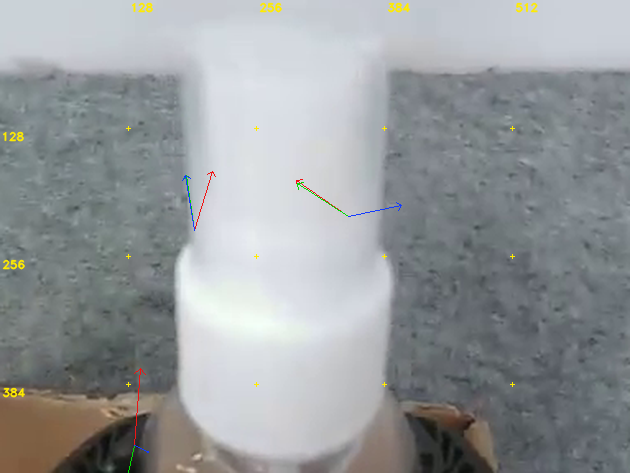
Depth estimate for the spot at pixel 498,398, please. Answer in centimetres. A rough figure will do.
About 21 centimetres.
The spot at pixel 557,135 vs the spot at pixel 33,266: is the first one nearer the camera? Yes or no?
no
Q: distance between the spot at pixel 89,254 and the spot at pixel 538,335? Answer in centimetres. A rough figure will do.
That's roughly 14 centimetres.
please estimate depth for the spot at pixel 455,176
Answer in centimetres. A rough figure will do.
26 centimetres from the camera.
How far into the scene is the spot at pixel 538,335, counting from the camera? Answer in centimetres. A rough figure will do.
23 centimetres or so.
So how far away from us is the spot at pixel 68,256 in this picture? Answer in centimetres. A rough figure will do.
About 23 centimetres.
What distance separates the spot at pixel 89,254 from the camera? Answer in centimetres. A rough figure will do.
Somewhere near 23 centimetres.
